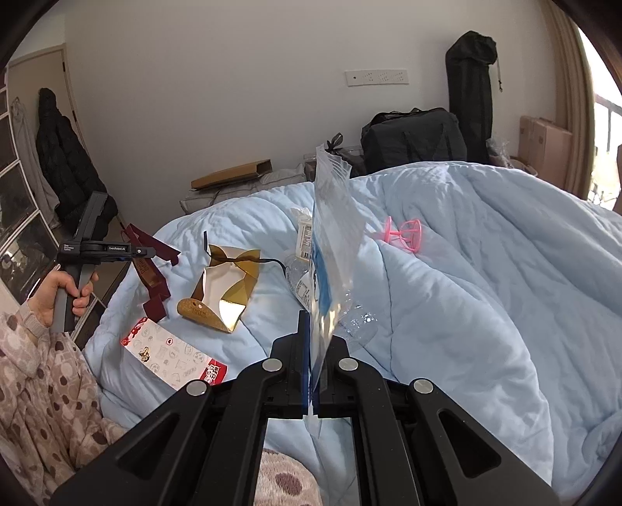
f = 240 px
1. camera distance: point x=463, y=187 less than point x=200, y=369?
Nope
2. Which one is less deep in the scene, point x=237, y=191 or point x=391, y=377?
Point x=391, y=377
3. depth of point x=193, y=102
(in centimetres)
About 105.2 centimetres
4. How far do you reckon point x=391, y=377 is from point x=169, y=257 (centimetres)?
About 42.6 centimetres
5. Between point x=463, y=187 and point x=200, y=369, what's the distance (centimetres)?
About 57.2 centimetres
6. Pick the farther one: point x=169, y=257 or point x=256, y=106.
Point x=256, y=106
